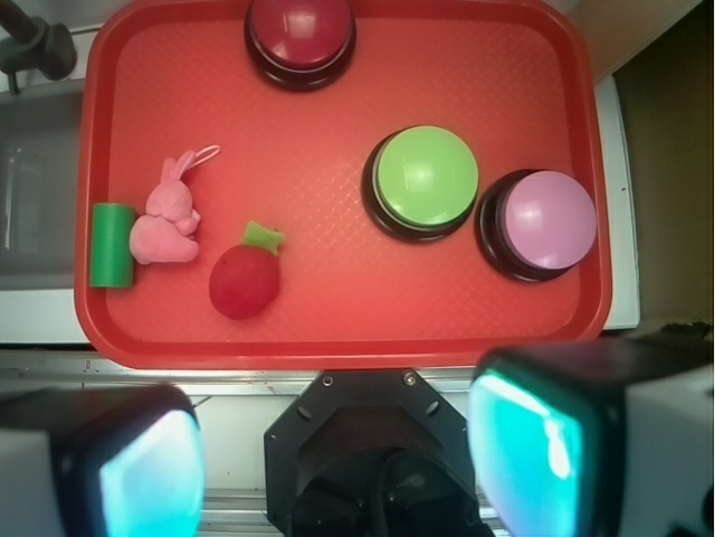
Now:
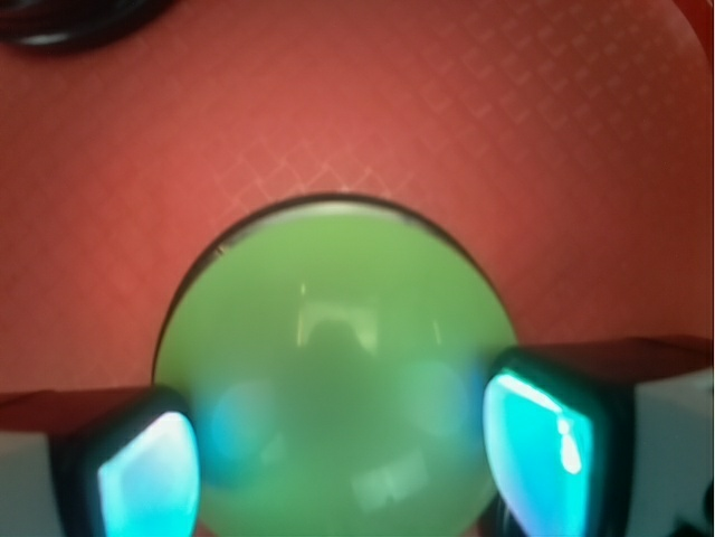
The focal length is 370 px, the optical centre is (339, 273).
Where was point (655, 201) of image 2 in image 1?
[519, 116]
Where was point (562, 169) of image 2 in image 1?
[479, 110]
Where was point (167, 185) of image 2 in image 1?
[343, 134]
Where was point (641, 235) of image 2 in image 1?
[515, 129]
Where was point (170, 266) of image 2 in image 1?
[349, 161]
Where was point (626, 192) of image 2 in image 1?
[506, 114]
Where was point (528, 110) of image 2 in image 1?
[464, 91]
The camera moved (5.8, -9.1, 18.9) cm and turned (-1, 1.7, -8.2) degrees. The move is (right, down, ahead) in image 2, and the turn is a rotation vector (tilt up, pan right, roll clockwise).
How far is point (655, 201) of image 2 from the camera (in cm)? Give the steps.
Same point in image 1: (519, 116)
Lens distortion: too large to triangulate
Estimated depth ≈ 10.7 cm
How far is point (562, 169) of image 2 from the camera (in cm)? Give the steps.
Same point in image 1: (479, 110)
Lens distortion: too large to triangulate
Estimated depth ≈ 10.5 cm
